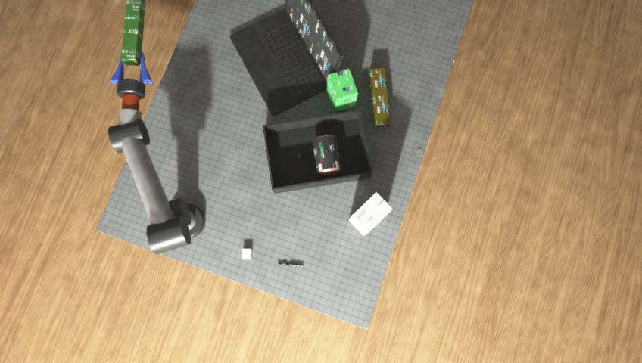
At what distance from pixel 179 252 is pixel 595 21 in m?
2.330

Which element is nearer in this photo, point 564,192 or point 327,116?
point 327,116

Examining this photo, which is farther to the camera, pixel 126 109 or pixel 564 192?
pixel 564 192

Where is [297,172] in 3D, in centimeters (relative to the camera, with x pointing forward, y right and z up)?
(146.0, -7.4, 2.9)

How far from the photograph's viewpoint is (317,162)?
4.621 feet

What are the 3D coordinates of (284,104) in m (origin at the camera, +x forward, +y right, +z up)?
(1.489, -0.116, 0.244)

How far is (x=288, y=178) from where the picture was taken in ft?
4.780

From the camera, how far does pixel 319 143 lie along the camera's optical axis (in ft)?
4.610

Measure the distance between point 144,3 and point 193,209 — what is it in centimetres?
63.5

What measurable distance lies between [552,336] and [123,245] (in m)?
2.028

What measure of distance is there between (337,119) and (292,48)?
283 mm

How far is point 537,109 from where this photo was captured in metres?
2.328

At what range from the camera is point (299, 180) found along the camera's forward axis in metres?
1.456

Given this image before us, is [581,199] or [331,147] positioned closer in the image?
[331,147]

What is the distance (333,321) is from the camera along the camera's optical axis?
2.152 metres

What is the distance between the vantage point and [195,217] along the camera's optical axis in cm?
140.4

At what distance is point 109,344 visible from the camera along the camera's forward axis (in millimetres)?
2135

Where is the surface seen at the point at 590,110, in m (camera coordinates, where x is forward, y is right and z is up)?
(2.327, 1.337, 0.351)

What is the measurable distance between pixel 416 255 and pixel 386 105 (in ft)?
3.199

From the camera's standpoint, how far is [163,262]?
7.214 ft

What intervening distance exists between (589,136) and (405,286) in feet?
3.840
